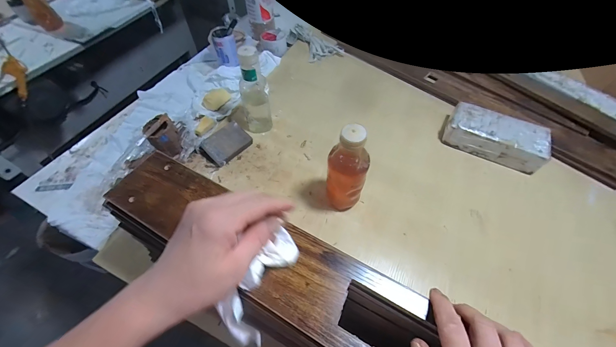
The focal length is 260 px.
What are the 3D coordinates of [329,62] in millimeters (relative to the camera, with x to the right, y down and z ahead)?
(68, -352, 832)

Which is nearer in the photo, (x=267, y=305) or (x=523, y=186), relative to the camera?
(x=267, y=305)

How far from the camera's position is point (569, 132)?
627mm

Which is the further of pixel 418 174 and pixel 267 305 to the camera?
pixel 418 174

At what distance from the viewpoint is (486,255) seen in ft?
1.620

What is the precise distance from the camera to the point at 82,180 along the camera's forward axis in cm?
59.4

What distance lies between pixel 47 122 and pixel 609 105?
180.3cm

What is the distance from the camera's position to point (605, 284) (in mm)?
449

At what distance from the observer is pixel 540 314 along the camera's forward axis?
449mm

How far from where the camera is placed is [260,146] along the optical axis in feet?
2.092

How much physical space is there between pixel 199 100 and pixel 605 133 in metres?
1.001

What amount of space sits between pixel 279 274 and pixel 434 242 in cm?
35.8

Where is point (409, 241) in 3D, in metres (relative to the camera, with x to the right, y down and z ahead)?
(0.194, 0.130, 0.504)

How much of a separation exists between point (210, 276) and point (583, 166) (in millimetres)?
810

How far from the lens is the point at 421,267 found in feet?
1.566

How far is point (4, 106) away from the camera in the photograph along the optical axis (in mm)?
805

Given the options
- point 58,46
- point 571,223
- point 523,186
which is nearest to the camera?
point 571,223

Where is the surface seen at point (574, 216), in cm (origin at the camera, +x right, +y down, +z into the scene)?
(54.2, 8.7, 53.3)

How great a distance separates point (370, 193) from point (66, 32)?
1225 mm

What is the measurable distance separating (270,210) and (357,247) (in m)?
0.312

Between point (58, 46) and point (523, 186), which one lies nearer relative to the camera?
point (523, 186)

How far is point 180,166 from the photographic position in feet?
1.142

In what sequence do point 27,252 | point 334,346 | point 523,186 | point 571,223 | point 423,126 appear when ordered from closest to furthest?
point 334,346
point 571,223
point 523,186
point 423,126
point 27,252
